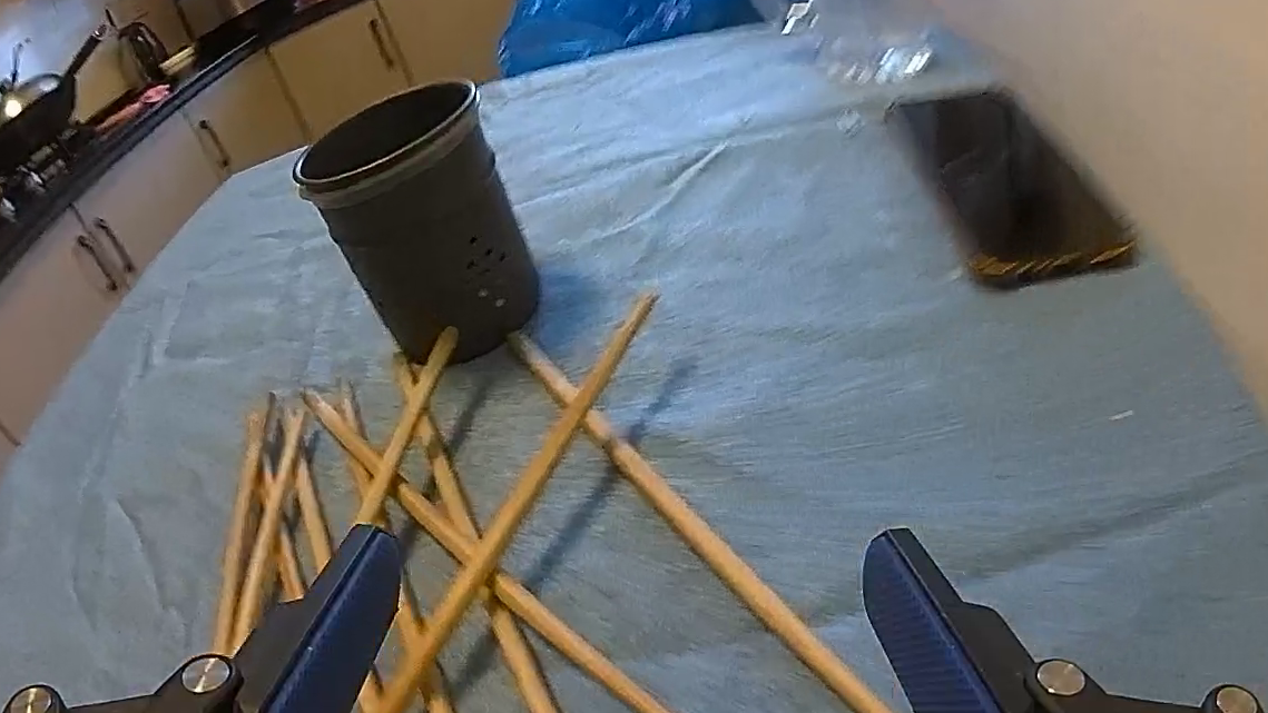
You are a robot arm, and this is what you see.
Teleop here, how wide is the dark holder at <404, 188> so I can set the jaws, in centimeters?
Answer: 7.1 centimeters.
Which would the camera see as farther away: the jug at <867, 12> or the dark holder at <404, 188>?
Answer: The jug.
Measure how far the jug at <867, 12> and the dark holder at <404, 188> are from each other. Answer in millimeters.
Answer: 315 millimeters.
